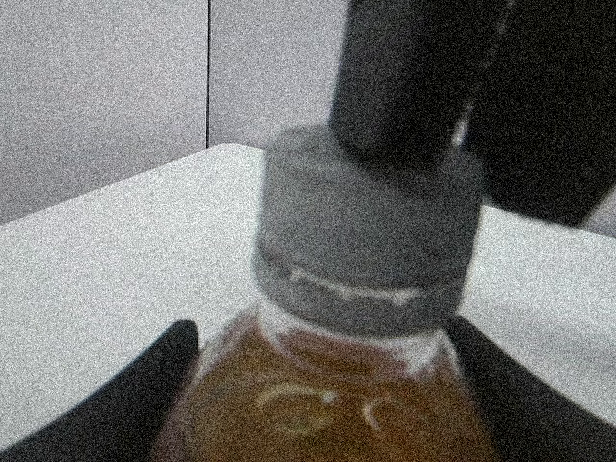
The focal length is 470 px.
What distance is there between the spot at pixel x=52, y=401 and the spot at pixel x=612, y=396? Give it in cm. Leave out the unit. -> 35.0
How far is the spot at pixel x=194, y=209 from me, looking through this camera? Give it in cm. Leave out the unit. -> 51.4
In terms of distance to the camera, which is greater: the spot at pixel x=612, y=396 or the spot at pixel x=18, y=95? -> spot at pixel x=18, y=95
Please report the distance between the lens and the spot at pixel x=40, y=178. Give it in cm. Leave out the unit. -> 57.1
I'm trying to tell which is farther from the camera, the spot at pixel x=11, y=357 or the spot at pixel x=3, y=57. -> spot at pixel x=3, y=57
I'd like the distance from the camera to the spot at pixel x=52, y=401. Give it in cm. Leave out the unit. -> 26.8
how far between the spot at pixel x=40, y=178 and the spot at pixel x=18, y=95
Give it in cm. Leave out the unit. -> 10.0
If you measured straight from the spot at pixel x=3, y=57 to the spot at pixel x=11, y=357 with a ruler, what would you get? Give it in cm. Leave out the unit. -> 34.7
